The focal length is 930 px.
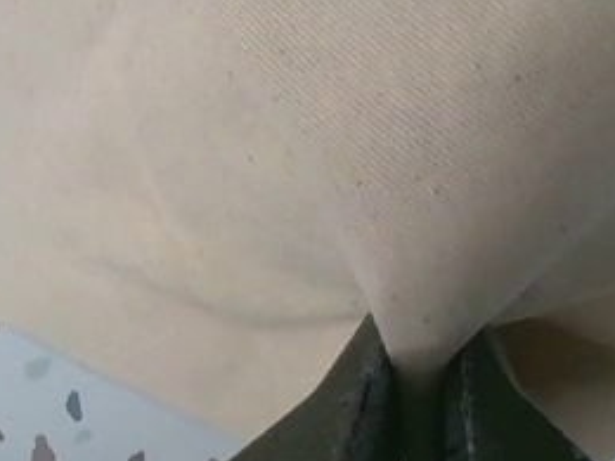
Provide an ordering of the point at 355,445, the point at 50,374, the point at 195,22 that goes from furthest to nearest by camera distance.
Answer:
the point at 50,374, the point at 195,22, the point at 355,445

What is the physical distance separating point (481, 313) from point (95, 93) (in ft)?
0.24

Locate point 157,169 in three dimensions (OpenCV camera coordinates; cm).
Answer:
(-2.2, -1.0, 14.7)

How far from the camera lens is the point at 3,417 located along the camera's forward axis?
34.5cm

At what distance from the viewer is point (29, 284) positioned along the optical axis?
0.639 ft

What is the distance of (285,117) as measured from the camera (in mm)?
120

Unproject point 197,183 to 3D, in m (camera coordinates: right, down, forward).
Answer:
(-0.016, -0.007, 0.140)

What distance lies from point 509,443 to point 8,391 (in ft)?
0.91

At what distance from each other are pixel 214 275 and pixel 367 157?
4.6 centimetres

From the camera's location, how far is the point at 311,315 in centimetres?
14.3

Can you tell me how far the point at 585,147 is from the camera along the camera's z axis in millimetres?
106

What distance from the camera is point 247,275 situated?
0.14 metres

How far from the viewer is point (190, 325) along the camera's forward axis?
16.7cm

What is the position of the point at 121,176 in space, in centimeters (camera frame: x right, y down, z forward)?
(-2.9, -0.9, 15.5)

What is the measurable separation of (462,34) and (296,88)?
0.02 meters

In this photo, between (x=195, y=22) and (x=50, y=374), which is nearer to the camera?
(x=195, y=22)

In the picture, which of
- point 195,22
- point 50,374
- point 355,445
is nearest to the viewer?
point 355,445

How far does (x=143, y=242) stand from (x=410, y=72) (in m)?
0.07

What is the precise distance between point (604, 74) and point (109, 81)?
80mm

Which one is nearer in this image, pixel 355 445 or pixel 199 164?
pixel 355 445

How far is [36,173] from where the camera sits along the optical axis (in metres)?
0.17

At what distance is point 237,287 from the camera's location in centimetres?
14.8
